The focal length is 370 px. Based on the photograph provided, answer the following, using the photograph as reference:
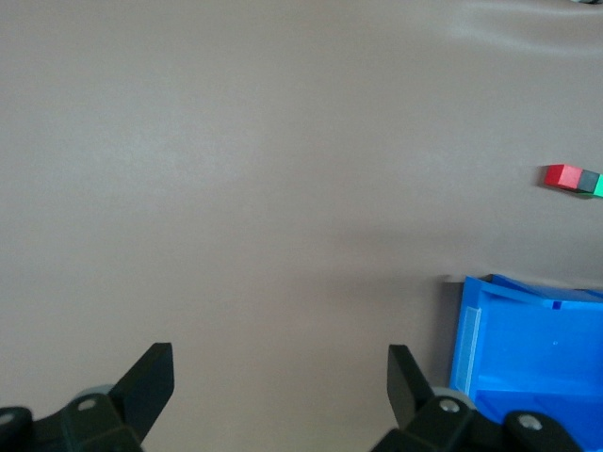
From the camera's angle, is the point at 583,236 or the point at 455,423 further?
the point at 583,236

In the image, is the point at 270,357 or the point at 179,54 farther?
the point at 270,357

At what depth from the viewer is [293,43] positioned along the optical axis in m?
0.596

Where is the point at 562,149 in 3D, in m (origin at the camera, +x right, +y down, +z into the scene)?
(0.454, -0.142, 0.637)

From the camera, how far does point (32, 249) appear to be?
0.612 metres

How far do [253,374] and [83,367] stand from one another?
0.986 feet

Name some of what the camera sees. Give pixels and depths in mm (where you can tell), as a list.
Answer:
- blue bin [528, 311]
- green cube [599, 184]
- red cube [562, 176]: 601 mm

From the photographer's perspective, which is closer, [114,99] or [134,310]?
[114,99]

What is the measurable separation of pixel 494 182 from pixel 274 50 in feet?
1.438

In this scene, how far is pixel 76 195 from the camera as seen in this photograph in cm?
60.7

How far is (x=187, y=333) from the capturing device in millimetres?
641

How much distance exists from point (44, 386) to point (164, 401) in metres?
0.676

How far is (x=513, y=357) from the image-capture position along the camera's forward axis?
2.184 feet

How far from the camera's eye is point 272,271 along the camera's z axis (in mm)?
636

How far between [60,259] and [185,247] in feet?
0.696

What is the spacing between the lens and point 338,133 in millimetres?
618

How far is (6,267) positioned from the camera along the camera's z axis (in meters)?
0.613

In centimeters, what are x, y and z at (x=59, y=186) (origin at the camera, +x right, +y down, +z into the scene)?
(-40.8, -7.2, 60.4)
